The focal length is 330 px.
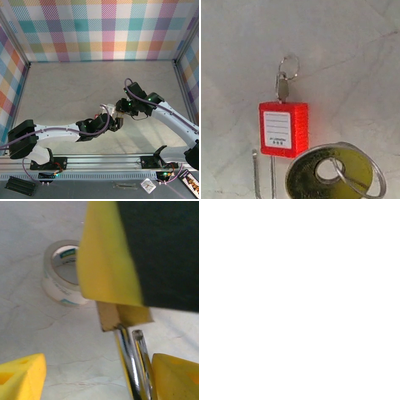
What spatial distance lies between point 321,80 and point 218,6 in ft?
0.432

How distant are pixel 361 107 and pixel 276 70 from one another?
86mm

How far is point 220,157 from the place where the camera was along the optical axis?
1.141 ft

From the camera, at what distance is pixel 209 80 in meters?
0.347

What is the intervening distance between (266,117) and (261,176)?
0.225 feet

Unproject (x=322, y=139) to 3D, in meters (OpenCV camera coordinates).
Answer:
(0.019, 0.034, 0.283)

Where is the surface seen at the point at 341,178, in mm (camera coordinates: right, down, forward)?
(10, 20, 82)

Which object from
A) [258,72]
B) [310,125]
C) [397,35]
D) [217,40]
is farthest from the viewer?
[217,40]

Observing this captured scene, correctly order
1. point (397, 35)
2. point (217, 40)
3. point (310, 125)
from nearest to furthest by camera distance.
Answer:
1. point (397, 35)
2. point (310, 125)
3. point (217, 40)

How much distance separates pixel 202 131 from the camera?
1.177 ft

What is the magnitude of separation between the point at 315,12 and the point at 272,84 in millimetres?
74

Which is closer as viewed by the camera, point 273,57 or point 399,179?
point 399,179

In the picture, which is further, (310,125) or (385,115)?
(310,125)

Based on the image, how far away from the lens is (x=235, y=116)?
13.10 inches

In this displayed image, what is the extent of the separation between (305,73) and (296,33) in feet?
0.113

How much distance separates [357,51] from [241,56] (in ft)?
0.387

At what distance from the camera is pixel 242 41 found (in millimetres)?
323

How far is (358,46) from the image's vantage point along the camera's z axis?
0.262 meters

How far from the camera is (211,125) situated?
1.153 ft

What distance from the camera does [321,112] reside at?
11.10 inches

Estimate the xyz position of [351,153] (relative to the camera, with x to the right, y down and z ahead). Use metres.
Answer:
(0.012, 0.013, 0.080)

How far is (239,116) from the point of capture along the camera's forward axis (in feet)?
1.083
